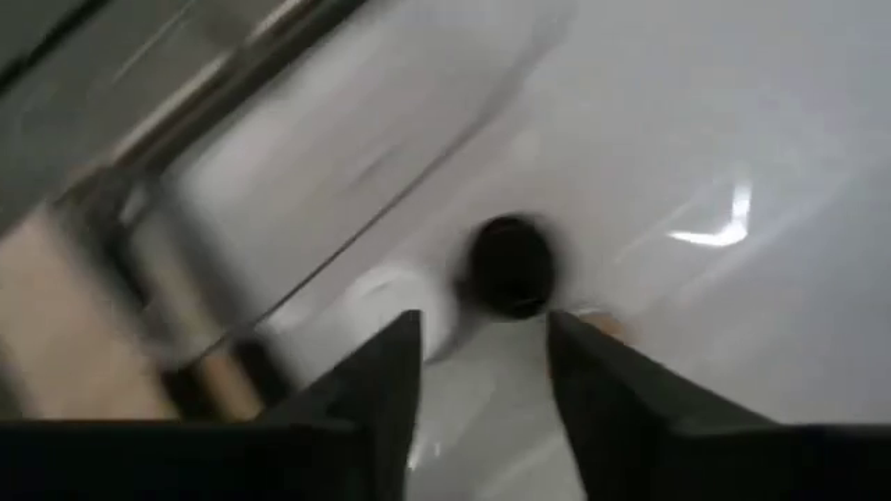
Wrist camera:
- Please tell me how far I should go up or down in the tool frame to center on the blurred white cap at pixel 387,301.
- Down by 77 millimetres
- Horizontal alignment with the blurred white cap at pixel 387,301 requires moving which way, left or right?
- Left
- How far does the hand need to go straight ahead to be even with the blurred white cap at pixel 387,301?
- Approximately 176 millimetres
